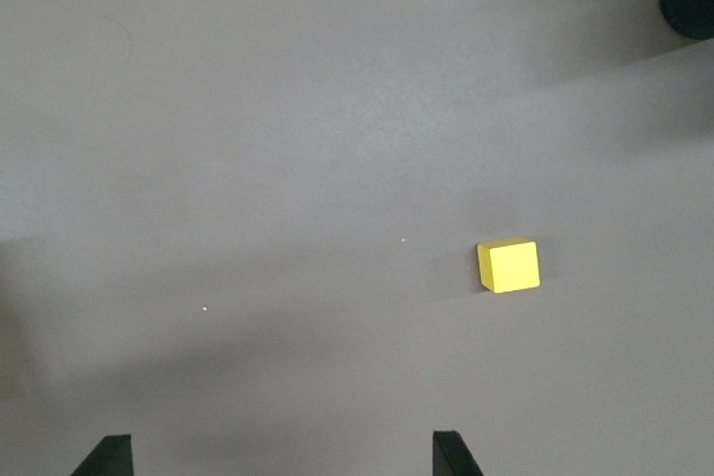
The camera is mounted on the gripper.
**Question:** open gripper how much for the yellow block near column 507, row 261?
**Answer:** about 61 millimetres

**Question:** Please report the distance between the lens and the yellow block near column 507, row 261.
**Answer:** about 544 millimetres

